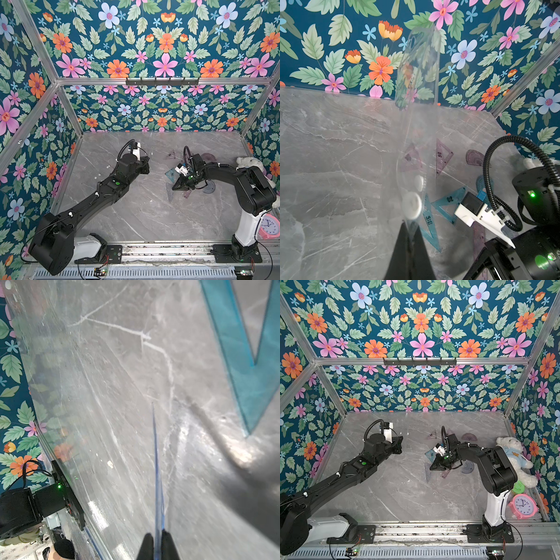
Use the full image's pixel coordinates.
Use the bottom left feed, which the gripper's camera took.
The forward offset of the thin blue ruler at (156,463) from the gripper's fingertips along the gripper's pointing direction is 5.5 cm.
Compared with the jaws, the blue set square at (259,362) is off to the right.
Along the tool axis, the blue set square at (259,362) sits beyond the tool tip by 1.3 cm.
